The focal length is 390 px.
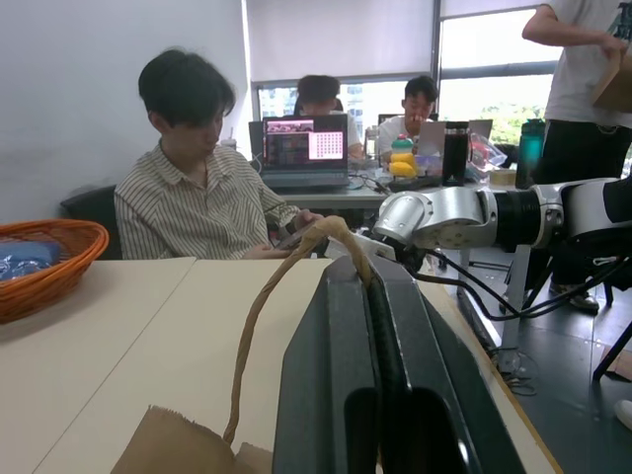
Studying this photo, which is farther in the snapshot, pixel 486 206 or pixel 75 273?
pixel 75 273

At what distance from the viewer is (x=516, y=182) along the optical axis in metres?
1.192

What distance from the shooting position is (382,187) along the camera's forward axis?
1.228m

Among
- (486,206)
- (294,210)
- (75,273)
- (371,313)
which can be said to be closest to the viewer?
(371,313)

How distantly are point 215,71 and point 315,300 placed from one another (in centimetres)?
94.7

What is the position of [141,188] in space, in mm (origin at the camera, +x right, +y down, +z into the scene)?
(-394, -109, 887)

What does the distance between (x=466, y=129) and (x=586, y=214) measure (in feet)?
2.974

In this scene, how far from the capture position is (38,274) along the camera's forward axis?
1.654 ft

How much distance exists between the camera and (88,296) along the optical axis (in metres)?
0.578

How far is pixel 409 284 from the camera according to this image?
7.7 centimetres

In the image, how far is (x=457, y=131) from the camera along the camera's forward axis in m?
1.180

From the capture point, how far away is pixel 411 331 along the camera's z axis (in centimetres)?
6.6

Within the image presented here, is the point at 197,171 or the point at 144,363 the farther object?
the point at 197,171

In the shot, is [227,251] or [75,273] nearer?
[75,273]

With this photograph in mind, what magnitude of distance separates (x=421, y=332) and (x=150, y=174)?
37.26 inches

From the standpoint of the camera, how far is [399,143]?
4.627 feet

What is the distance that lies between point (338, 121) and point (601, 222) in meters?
1.106

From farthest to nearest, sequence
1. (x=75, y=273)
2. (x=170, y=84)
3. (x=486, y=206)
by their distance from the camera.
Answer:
(x=170, y=84) > (x=75, y=273) > (x=486, y=206)

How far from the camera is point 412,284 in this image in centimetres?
7.7

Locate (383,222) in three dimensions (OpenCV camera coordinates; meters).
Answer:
(0.068, -0.013, 0.387)

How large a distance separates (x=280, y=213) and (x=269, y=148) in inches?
14.91

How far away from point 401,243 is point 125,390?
0.316 m

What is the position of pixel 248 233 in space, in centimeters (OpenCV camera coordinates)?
(-17.1, -0.6, 101.1)
